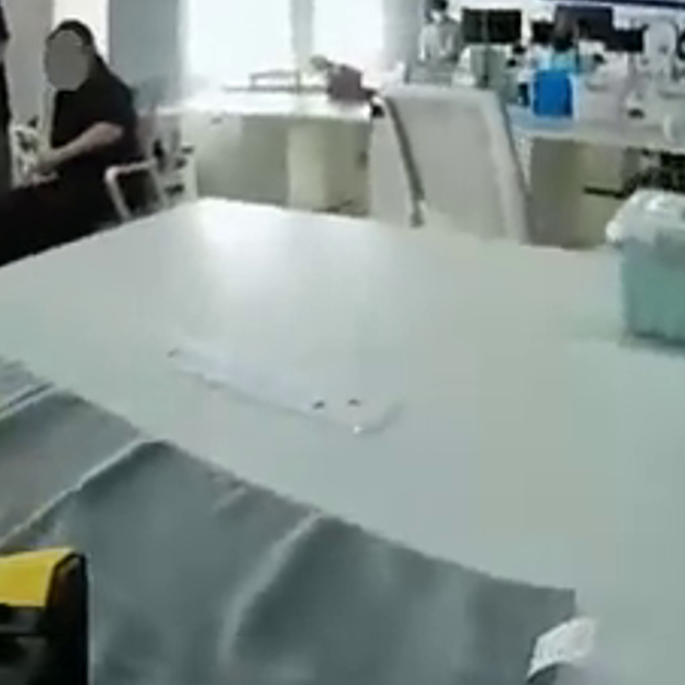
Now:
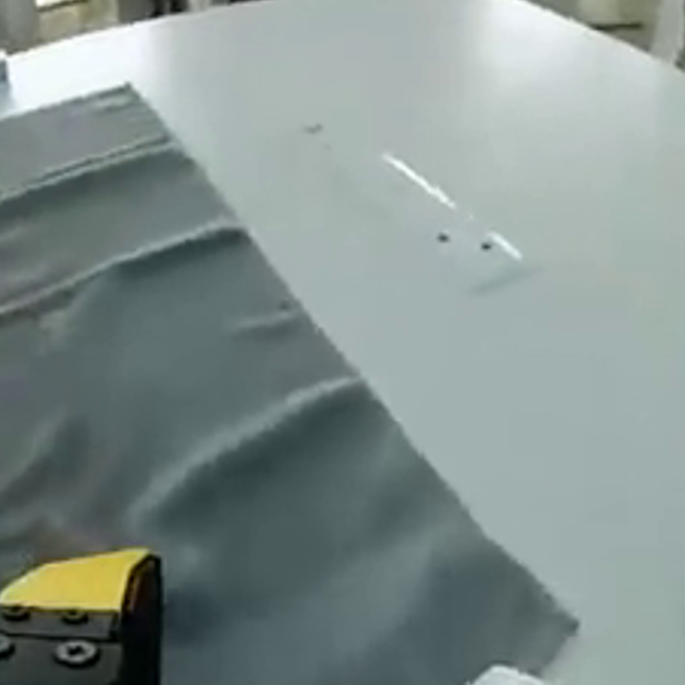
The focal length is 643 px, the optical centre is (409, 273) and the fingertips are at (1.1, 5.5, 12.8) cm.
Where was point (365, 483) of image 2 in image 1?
[380, 575]
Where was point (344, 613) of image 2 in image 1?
[426, 656]
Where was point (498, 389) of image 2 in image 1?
[427, 487]
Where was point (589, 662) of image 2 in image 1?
[598, 603]
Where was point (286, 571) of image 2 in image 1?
[371, 647]
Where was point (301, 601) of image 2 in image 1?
[397, 656]
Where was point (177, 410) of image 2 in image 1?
[203, 584]
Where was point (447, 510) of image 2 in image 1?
[446, 569]
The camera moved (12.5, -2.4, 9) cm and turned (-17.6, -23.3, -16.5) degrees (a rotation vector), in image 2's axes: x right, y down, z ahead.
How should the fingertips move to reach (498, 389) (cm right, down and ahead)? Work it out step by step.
Same point in image 1: (427, 487)
Lens distortion: small
With the camera's turn undone = (427, 487) rotated by (17.6, 23.3, 16.5) degrees = (659, 326)
Parallax in x = 659 - 498 = 161 px
Pixels from centre = 659 - 409 = 250 px
Depth = (focal length * move right - pixels from centre * move ahead) / parallax = (643 * 12.5 - 250 * 9) / 161 = (8037.5 - 2250) / 161 = 5787.5 / 161 = 35.9 cm
Right of the camera: about 5.1 cm
Down from the camera: about 6.6 cm
Offset = (right, down, depth) - fingertips = (5.1, 6.6, 35.9) - (1.1, 5.5, 12.8) = (4.0, 1.1, 23.1) cm
Between the fingers? no
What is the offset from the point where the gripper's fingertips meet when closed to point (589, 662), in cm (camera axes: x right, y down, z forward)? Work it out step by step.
Same point in image 1: (598, 603)
Lens distortion: too large to triangulate
Depth by eye: about 24.1 cm
Right of the camera: about 8.1 cm
Down from the camera: about 17.4 cm
Offset = (right, down, depth) - fingertips = (8.1, 17.4, 24.1) - (1.1, 5.5, 12.8) = (7.0, 11.9, 11.3) cm
Between the fingers? no
